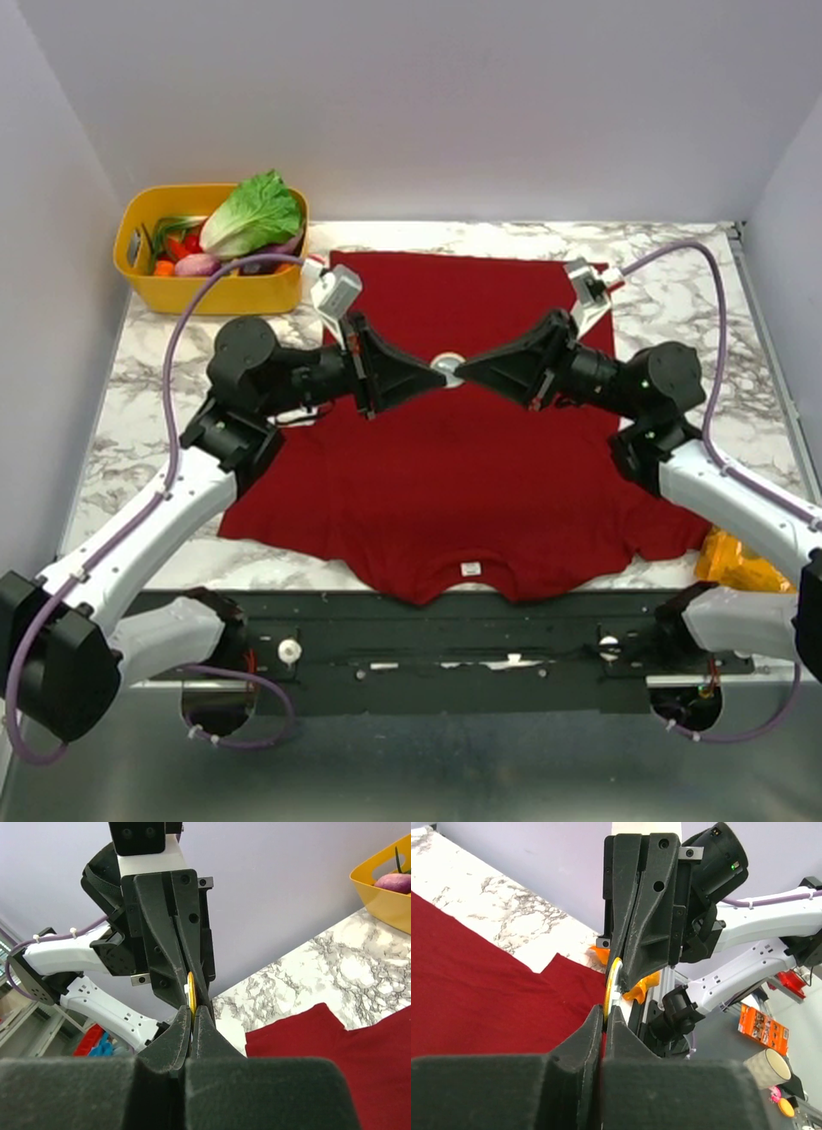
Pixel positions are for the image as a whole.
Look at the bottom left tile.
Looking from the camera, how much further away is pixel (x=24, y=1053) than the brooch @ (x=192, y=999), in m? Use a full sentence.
From the viewpoint, pixel (x=24, y=1053) is farther than the brooch @ (x=192, y=999) by approximately 2.095 meters.
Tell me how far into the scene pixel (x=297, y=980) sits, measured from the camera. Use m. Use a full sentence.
The distance from the camera to pixel (x=297, y=980) is 0.633 meters.
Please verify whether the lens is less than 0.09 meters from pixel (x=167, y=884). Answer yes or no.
No.
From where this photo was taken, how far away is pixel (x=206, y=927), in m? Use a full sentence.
From the viewpoint of this photo, pixel (x=206, y=927) is 0.239 meters away.
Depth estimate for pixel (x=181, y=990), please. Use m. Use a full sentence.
The depth of pixel (x=181, y=990) is 0.170 meters.
